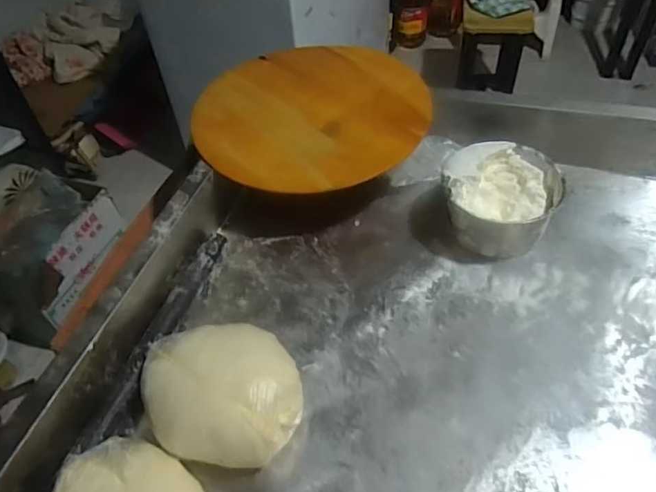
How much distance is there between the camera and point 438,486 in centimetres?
53.1

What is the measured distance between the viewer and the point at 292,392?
0.56 metres

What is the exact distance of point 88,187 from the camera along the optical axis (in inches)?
60.59

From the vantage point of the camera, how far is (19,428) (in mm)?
500

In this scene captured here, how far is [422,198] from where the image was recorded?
0.79 m

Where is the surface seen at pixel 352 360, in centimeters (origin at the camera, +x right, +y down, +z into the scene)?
(2.7, 13.5, 62.5)

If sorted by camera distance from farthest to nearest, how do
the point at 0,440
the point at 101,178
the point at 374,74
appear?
the point at 101,178
the point at 374,74
the point at 0,440

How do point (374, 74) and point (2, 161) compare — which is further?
point (2, 161)

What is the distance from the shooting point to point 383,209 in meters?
0.79

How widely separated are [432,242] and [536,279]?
0.457ft

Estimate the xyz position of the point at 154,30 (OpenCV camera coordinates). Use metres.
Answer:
(-0.545, -0.680, 1.545)

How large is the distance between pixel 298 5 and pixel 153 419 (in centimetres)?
120.1

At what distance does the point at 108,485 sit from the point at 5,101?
1477 millimetres

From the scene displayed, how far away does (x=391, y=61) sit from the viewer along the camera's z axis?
869 millimetres

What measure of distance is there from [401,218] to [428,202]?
5.0 centimetres

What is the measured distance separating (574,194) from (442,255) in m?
0.23

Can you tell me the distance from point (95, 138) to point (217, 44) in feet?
3.20

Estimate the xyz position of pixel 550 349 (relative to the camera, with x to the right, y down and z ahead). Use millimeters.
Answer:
(255, 118, 620)

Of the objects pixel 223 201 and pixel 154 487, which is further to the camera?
pixel 223 201

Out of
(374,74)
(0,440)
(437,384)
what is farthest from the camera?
(374,74)

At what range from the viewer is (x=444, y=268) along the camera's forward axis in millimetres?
705

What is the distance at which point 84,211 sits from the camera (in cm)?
142.8
